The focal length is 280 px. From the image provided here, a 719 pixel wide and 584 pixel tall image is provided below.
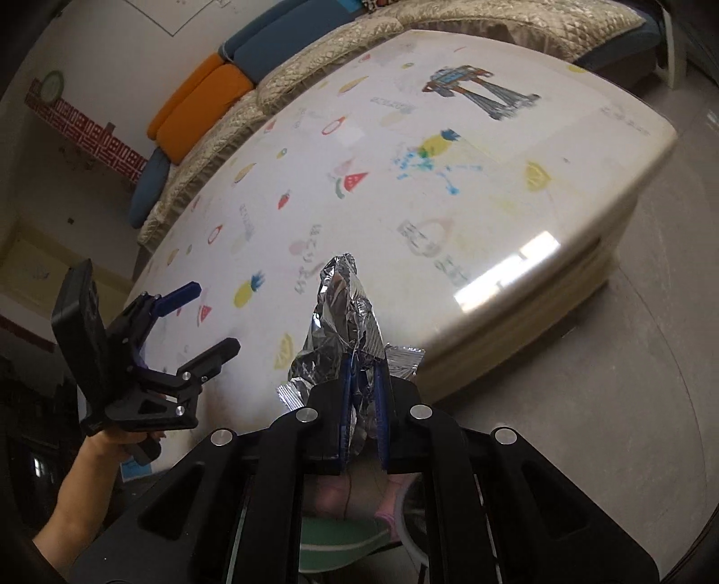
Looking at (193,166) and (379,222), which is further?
(193,166)

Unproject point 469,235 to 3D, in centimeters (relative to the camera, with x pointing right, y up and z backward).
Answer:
(9.0, 4.8, -21.8)

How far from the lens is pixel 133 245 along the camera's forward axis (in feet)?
8.794

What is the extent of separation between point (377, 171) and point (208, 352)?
0.260m

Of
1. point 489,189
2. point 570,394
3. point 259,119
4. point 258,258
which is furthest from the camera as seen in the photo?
point 259,119

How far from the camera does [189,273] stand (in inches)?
18.87

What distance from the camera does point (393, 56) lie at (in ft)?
1.430

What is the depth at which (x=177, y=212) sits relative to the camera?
116.6 centimetres

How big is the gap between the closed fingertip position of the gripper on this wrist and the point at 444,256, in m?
0.133

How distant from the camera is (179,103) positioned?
47.77 inches

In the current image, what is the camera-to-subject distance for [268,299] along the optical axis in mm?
314

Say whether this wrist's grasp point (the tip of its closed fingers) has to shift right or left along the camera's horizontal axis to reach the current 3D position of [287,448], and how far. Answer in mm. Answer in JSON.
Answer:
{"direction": "left", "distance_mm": 20}

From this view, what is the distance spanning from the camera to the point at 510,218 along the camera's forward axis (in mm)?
204

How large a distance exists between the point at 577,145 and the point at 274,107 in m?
1.198

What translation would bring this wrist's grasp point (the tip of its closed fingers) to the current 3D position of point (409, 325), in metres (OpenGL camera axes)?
(0.035, 0.011, -0.088)

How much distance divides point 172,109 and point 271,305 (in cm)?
196.4

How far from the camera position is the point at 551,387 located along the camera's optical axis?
470 millimetres

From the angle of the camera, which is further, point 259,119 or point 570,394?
point 259,119

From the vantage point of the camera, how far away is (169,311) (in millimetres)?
233

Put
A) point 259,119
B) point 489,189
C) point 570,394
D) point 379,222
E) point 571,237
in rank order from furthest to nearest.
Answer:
point 259,119
point 570,394
point 379,222
point 489,189
point 571,237

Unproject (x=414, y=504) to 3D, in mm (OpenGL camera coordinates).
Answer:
(80, -328, -329)

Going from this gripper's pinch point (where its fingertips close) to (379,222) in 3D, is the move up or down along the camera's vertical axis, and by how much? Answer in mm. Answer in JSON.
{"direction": "up", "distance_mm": 107}

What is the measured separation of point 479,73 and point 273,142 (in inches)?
16.80

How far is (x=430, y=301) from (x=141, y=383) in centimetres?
24.1

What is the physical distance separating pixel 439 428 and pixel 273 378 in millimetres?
238

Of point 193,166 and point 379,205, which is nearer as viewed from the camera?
point 379,205

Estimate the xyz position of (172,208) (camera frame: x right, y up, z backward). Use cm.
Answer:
(-99.7, 44.0, -113.8)
